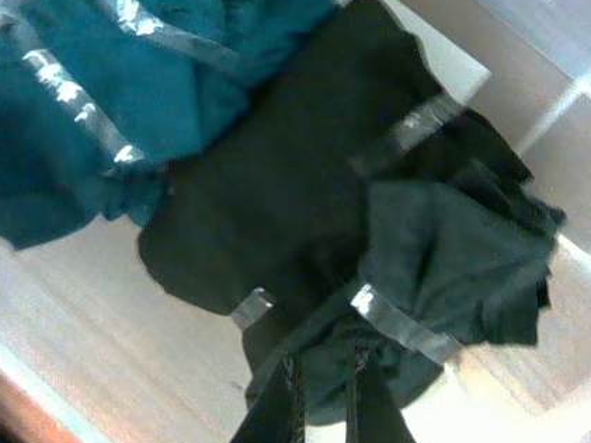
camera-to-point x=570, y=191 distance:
25.4 cm
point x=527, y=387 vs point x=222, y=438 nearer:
point x=527, y=387
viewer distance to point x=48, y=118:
24.9 cm
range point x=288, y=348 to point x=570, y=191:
18.1 cm
